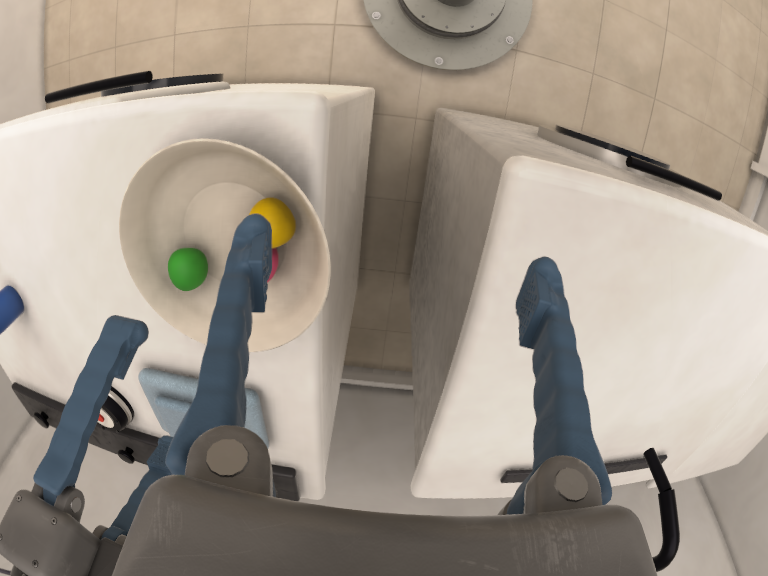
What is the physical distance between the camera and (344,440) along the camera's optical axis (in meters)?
1.43

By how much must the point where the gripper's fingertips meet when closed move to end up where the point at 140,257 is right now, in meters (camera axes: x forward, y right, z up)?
(0.175, -0.285, 0.022)

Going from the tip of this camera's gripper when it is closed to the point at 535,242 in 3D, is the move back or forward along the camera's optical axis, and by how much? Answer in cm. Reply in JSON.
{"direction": "forward", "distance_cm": 21.0}

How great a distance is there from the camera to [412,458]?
138.9 cm

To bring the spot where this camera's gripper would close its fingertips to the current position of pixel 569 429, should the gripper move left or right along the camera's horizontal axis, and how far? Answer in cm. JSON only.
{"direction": "right", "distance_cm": 4.3}

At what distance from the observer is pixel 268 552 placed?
0.04 metres

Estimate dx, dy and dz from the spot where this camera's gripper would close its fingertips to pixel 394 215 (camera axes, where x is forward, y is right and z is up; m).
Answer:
(1.145, 0.030, 0.253)

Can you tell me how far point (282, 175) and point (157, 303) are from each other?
22.9cm

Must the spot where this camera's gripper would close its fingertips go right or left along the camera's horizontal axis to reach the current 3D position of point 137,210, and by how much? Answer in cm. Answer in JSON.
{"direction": "left", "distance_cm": 27.0}

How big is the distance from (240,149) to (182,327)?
9.05 inches

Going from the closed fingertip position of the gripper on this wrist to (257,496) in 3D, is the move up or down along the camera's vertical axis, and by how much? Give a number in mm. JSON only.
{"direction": "down", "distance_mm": 48}

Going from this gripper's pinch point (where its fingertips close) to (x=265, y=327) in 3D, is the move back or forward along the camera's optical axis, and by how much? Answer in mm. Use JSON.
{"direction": "forward", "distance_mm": 229}

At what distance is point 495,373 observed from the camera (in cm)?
49.6

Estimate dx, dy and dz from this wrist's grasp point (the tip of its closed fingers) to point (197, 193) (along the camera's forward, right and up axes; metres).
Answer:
(0.174, -0.209, 0.089)

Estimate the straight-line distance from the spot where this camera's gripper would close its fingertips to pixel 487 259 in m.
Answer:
0.27

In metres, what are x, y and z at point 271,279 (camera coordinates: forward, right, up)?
(0.404, -0.128, 0.010)

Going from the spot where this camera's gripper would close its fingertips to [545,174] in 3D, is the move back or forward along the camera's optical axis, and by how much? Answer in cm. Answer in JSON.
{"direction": "forward", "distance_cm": 17.0}

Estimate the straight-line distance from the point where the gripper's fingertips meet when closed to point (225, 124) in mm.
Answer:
265

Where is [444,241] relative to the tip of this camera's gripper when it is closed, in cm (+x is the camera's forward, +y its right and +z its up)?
(58.1, 11.9, 8.5)

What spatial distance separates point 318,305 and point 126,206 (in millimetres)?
230
